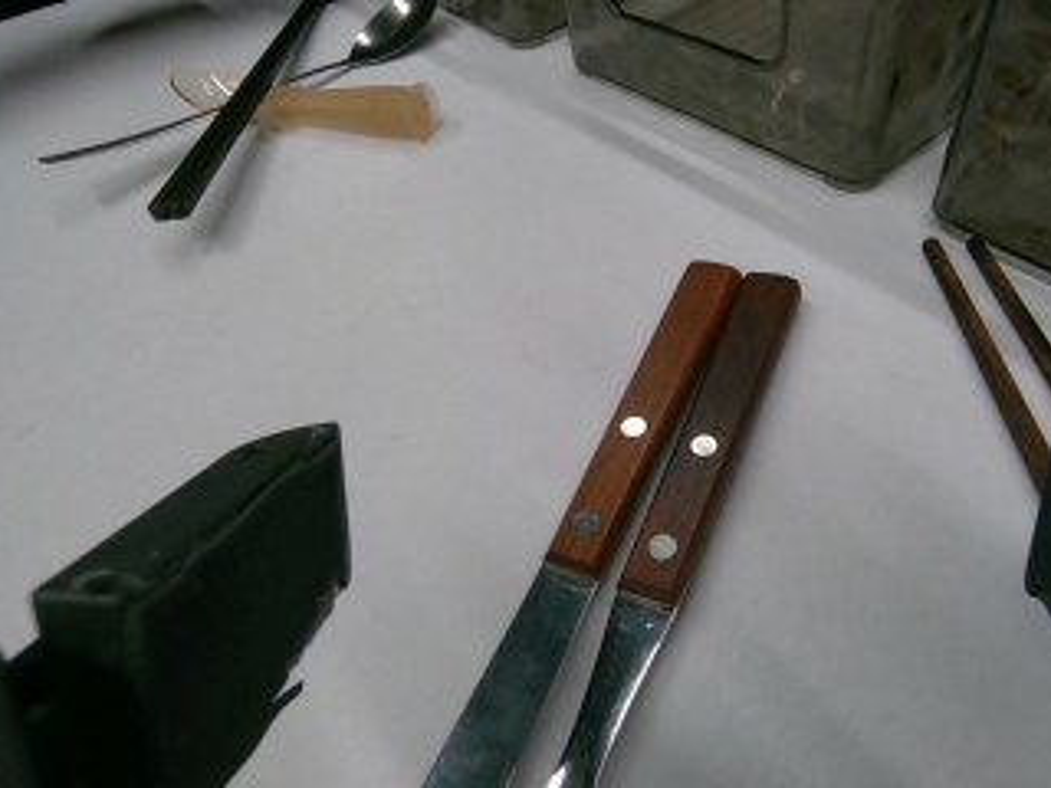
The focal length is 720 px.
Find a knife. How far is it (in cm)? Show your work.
Position in the image: (573, 563)
Endpoints: (564, 519), (617, 545)
Apparent size = √((617 - 564)² + (545 - 519)²) = 59 px
Actual size ≈ 1.3 cm
Distance = focal length × actual size / apparent size = 720 × 1.3 / 59 = 15.9 cm
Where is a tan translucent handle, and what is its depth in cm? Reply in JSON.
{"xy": [385, 109], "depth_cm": 28.8}
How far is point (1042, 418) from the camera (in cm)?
16.6
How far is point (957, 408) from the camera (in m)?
0.17
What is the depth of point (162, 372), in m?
0.21
